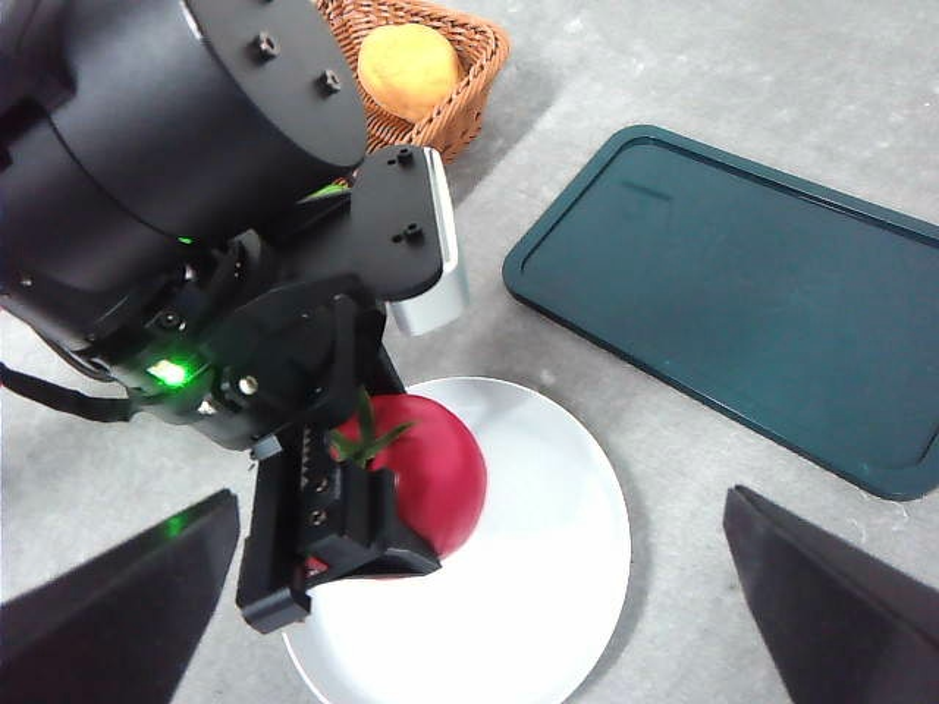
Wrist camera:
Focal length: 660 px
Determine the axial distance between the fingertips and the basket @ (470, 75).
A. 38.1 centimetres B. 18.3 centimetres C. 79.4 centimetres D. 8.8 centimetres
A

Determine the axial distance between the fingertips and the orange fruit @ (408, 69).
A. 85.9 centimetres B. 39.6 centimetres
B

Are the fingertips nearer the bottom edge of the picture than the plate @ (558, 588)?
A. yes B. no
B

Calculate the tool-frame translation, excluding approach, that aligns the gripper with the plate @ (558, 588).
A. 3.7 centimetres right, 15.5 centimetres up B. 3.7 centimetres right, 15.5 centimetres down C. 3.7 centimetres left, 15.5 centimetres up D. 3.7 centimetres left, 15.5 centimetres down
B

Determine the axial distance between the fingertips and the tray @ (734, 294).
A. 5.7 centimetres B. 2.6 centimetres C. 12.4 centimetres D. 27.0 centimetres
D

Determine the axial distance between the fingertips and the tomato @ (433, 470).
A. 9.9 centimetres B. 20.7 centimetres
A

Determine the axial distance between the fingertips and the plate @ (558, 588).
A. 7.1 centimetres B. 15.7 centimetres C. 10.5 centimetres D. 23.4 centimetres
B

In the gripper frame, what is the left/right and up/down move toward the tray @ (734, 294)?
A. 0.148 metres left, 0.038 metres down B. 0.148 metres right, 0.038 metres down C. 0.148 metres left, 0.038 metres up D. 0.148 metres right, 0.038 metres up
B

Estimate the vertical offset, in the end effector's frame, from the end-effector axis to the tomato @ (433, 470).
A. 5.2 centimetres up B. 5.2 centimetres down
B

